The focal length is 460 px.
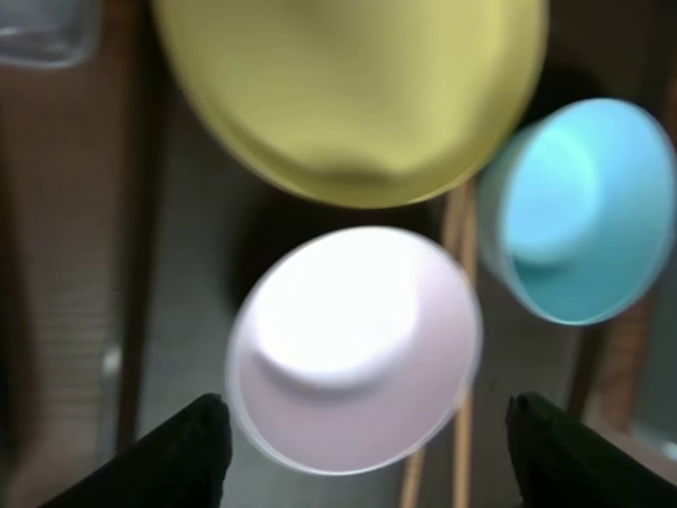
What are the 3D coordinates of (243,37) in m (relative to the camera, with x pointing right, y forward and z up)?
(-0.043, 0.211, 0.099)

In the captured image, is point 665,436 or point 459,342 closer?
point 459,342

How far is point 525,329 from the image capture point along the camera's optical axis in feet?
0.969

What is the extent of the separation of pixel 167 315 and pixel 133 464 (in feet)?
0.551

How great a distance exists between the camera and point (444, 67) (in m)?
0.242

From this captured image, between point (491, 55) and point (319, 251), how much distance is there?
142 mm

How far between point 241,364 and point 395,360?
96 mm

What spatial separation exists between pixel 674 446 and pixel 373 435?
240 mm

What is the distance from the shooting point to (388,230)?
0.199 meters

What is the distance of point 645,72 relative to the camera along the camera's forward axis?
28.5 cm

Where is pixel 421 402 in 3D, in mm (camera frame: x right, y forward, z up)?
(45, 246, -81)

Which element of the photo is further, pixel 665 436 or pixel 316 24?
pixel 665 436

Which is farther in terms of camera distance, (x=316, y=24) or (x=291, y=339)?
(x=291, y=339)

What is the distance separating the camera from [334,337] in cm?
25.3

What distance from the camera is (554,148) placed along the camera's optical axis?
0.897 feet

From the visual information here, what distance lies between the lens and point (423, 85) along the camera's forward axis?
0.792 ft

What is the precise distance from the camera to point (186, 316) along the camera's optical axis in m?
0.232

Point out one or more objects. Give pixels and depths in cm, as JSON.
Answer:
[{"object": "white bowl", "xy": [351, 346], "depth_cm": 25.7}]
